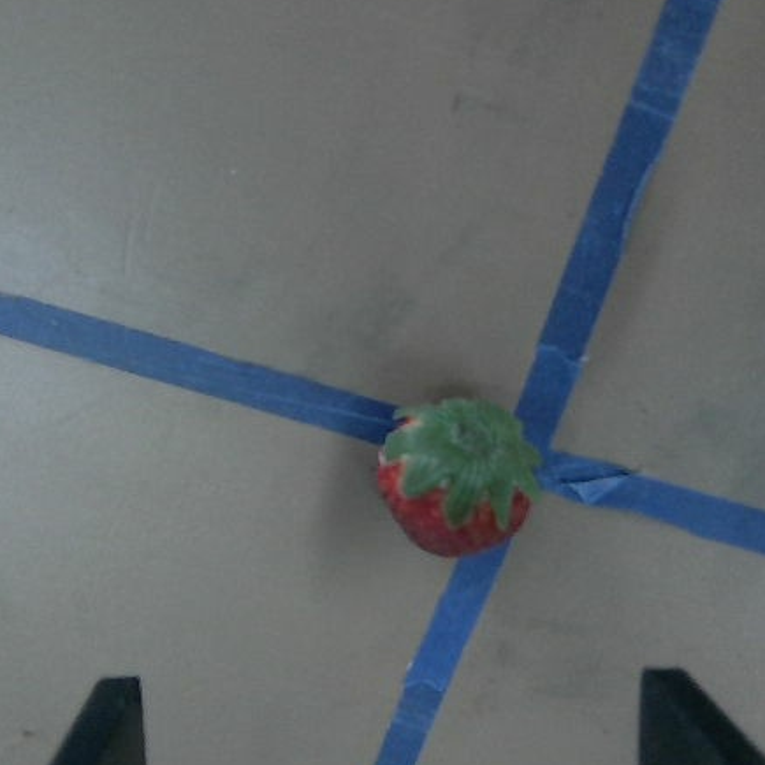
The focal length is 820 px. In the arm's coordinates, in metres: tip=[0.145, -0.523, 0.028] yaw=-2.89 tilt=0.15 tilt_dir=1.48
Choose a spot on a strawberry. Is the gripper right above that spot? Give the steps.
Strawberry: at (458, 479)
Spot straight below the gripper: (384, 608)
Offset right in the picture ≈ 0.014 m
Offset up in the picture ≈ 0.043 m
Picture right, in the arm's axes = (cos(yaw), sin(yaw)) = (cos(-2.89), sin(-2.89)) = (-0.969, -0.249)
Picture up, in the arm's axes = (-sin(yaw), cos(yaw)) = (0.249, -0.969)
Move = offset right × picture right + offset up × picture up = 0.014 × (-0.969, -0.249) + 0.043 × (0.249, -0.969) = (-0.003, -0.045) m
Target = tip + move = (0.145, -0.523) + (-0.003, -0.045) = (0.142, -0.568) m
Length of the move = √((-0.003)² + (-0.045)²) = 0.045 m
Lined up (within 0.02 m)? 0.045 ≥ 0.02, so no
